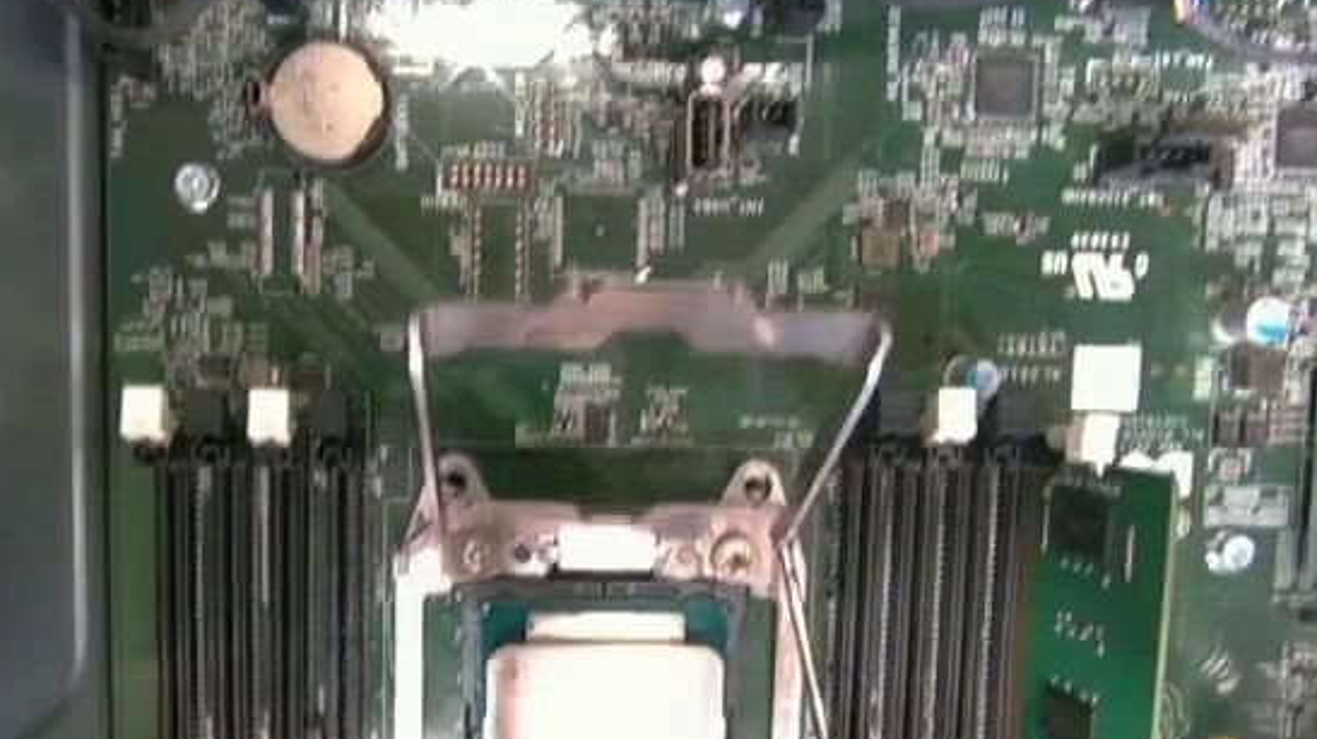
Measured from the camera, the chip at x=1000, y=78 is 18 centimetres away.
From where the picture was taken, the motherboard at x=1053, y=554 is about 17 centimetres away.
